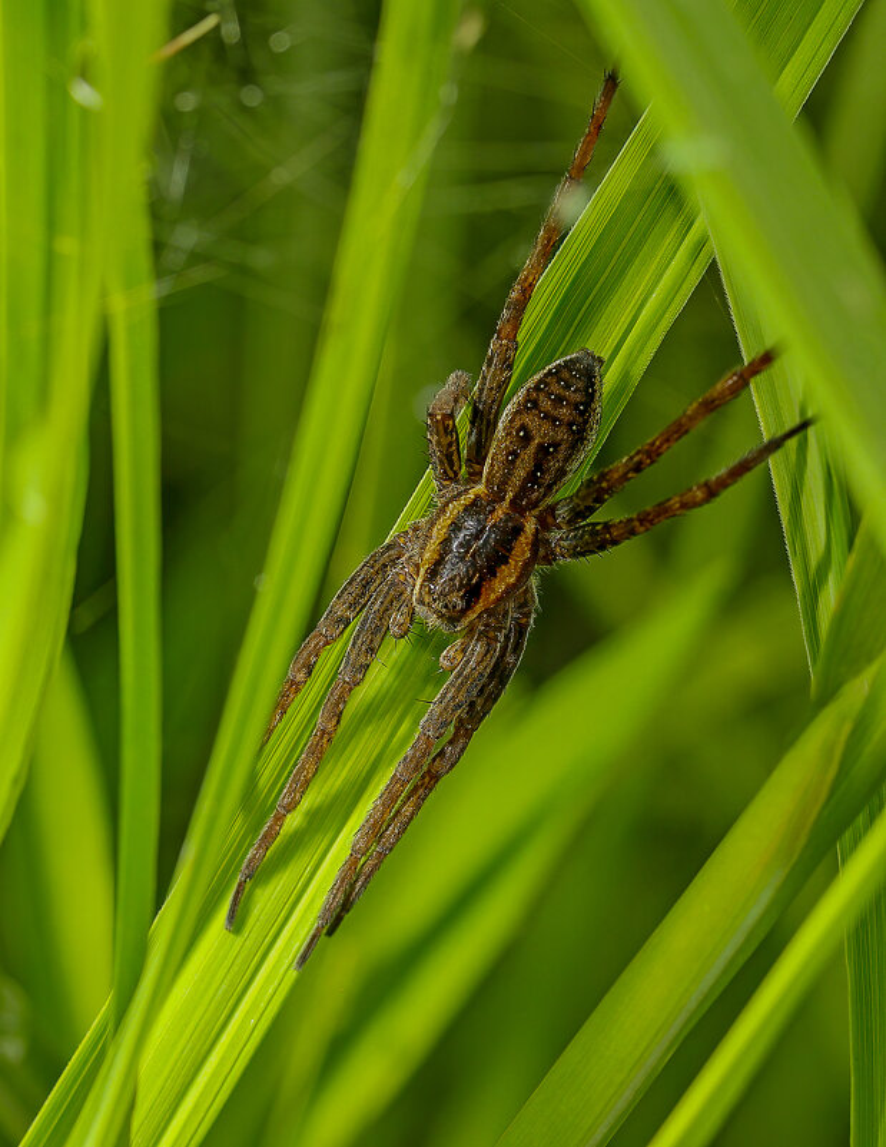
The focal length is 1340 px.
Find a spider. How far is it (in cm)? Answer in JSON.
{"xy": [484, 553], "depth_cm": 6.5}
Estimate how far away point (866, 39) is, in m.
0.073
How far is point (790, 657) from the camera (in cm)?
8.2
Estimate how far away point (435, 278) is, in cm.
8.1
